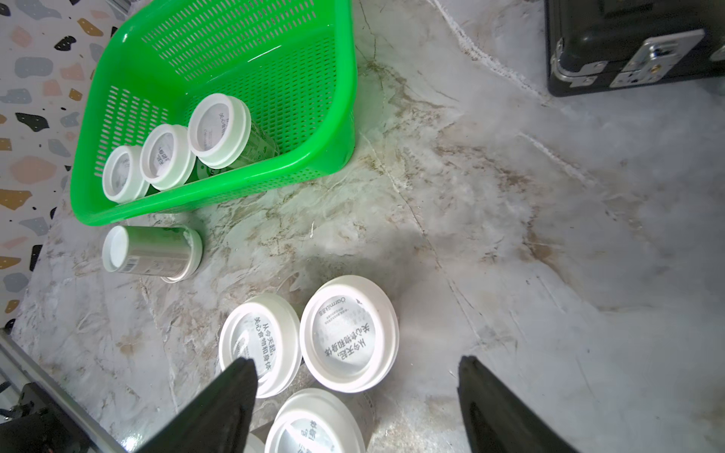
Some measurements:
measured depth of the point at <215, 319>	31 cm
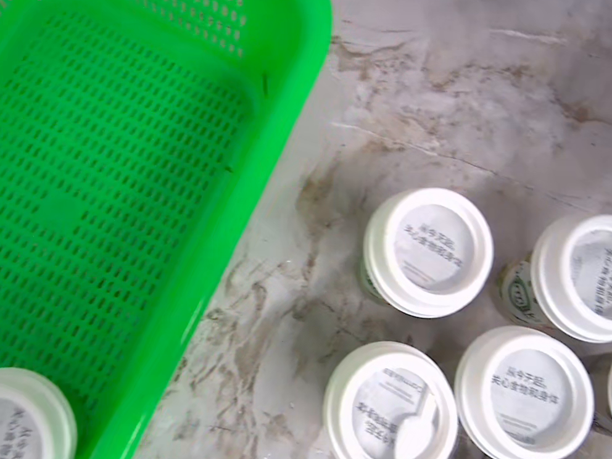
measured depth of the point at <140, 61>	33 cm
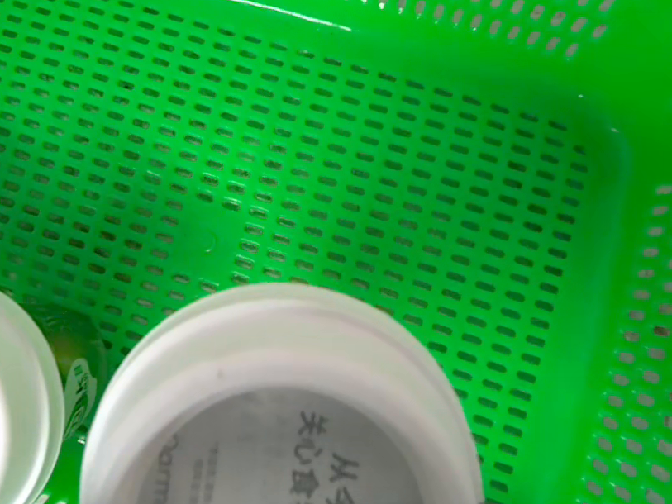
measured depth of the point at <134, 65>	23 cm
